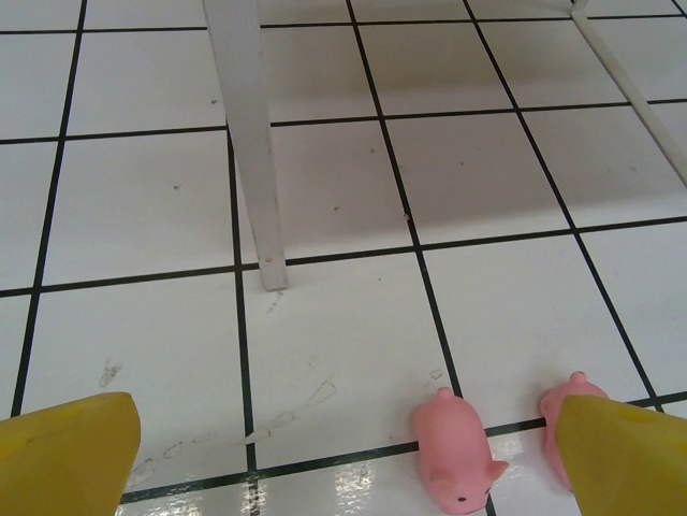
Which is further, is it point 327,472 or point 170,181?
point 170,181

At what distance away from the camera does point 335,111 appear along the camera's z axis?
284 mm

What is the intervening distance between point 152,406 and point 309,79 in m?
0.229

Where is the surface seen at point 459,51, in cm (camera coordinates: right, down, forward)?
(9.1, -16.1, 32.4)

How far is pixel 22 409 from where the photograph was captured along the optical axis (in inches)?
7.31

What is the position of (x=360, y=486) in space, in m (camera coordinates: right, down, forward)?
(0.008, 0.098, 0.184)

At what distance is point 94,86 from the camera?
27.6 cm

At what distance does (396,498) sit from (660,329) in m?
0.172

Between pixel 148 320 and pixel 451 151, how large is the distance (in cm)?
20.7

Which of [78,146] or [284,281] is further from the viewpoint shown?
[78,146]

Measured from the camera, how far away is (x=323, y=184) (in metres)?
0.255

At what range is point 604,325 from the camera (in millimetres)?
229

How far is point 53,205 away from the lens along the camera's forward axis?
0.233m

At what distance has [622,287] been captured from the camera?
24.1cm

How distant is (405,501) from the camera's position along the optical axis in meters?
0.182

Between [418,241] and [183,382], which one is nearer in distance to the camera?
[183,382]

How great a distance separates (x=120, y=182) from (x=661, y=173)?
34.7cm
